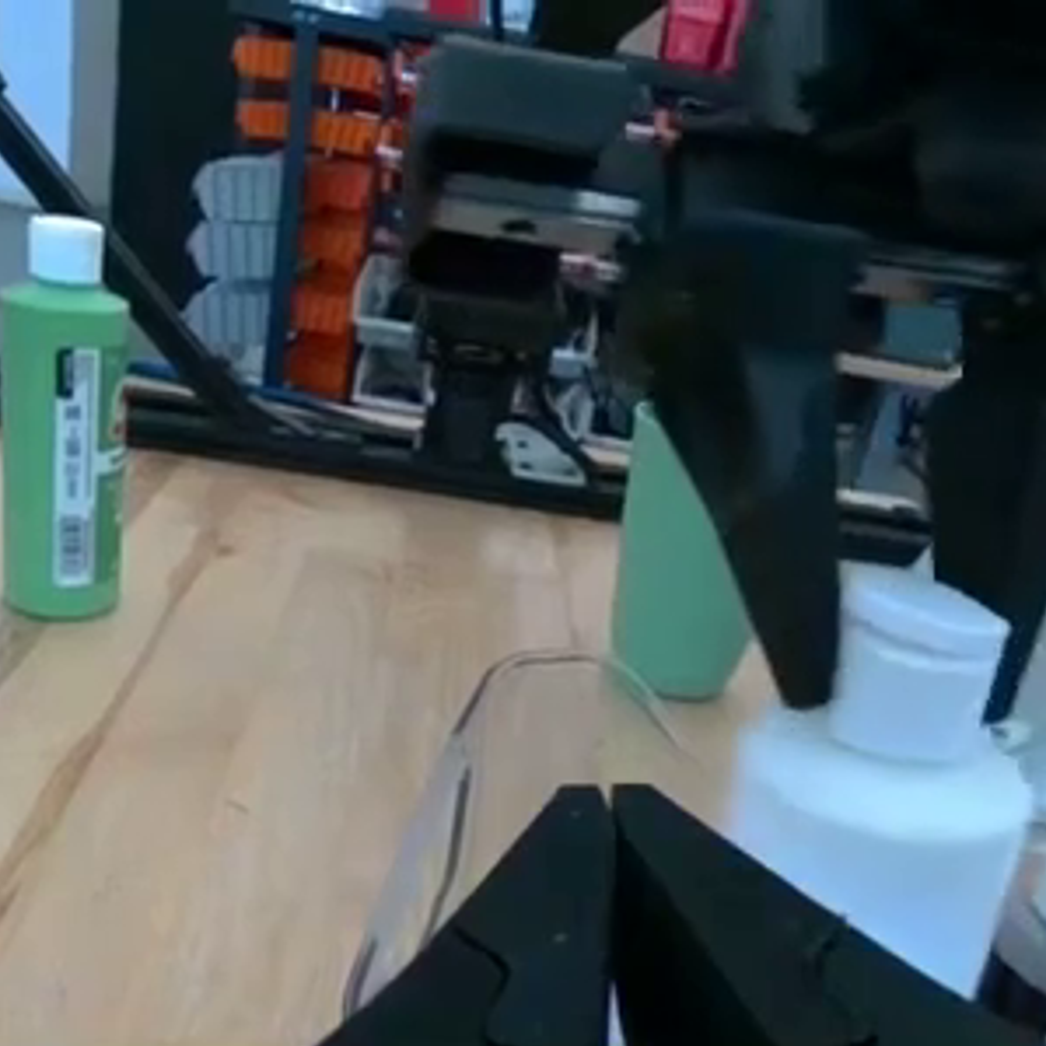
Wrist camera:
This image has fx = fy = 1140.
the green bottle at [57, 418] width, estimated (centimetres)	4.8
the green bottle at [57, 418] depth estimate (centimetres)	44.8
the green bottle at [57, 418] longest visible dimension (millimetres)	165
